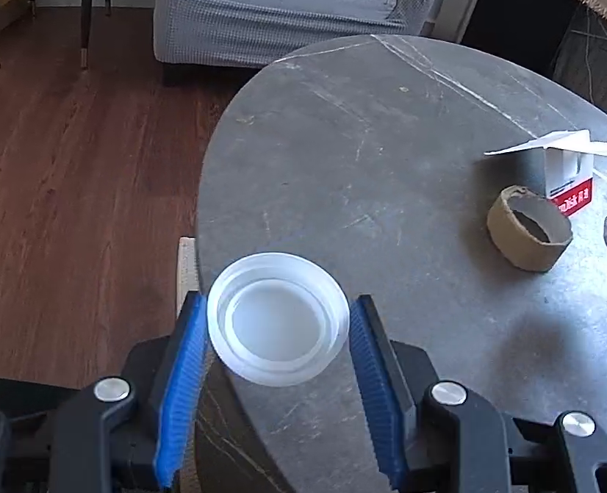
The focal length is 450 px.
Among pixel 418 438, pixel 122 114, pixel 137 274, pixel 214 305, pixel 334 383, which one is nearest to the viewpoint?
pixel 418 438

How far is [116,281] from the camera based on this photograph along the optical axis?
735 mm

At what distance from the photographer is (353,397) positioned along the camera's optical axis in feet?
0.516

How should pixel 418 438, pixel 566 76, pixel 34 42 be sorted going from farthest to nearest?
pixel 566 76
pixel 34 42
pixel 418 438

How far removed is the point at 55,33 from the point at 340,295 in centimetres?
152.4

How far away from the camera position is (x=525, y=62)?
1503mm

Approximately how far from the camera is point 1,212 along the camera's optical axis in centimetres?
75.3

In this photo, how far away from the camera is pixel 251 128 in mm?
243

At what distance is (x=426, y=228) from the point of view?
222 mm

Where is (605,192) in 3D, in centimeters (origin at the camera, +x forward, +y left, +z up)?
(29.3, -23.6, 3.4)

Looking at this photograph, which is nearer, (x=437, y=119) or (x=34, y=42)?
(x=437, y=119)

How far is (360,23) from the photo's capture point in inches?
38.98

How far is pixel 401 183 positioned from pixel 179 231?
65.7cm

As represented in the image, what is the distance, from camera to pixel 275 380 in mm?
124

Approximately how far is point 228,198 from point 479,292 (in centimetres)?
12.6

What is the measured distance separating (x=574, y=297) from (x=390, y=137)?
5.69 inches

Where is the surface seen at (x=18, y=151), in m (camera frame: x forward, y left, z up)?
(0.860, 0.645, 0.199)

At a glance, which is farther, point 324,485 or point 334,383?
point 334,383

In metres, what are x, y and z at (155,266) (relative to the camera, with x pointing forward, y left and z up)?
(0.772, 0.261, -0.039)

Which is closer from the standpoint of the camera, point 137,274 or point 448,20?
point 137,274

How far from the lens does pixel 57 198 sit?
809 mm

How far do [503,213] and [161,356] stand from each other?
0.188 meters

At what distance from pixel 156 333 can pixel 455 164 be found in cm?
57.5
